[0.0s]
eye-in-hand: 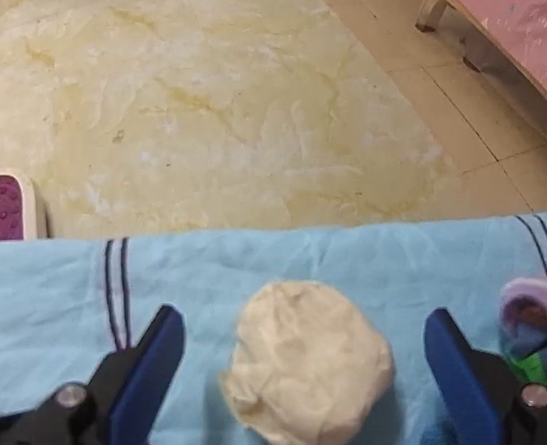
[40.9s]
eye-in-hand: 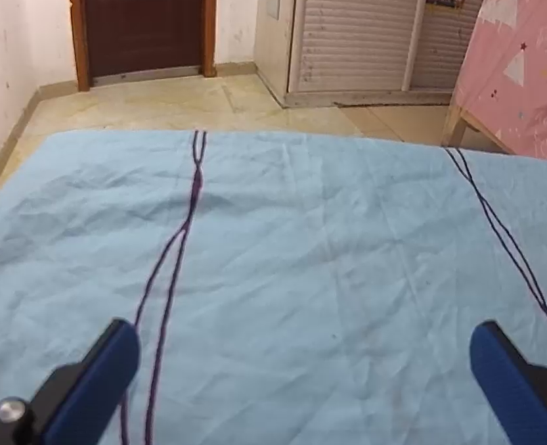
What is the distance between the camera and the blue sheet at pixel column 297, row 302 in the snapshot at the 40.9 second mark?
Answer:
18.8 centimetres
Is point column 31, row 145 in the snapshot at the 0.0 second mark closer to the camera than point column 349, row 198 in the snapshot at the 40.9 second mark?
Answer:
no
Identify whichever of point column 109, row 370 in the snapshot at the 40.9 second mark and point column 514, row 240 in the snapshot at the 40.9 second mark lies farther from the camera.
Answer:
point column 514, row 240 in the snapshot at the 40.9 second mark
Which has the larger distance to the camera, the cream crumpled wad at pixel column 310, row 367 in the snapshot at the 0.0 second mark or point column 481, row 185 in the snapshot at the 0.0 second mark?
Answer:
point column 481, row 185 in the snapshot at the 0.0 second mark
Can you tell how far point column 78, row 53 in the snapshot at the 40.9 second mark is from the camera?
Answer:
213.7 centimetres
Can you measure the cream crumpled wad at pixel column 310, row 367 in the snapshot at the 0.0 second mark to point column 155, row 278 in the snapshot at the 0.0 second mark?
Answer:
7.5 centimetres
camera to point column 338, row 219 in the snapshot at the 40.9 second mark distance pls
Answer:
23.8 centimetres
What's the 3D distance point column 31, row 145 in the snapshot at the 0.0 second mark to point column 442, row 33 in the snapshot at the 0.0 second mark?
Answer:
176.7 centimetres
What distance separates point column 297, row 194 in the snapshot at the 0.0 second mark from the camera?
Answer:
110.3 centimetres
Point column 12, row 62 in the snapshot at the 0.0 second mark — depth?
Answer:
127.8 centimetres
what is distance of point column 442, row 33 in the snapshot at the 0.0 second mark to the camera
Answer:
163.8 centimetres
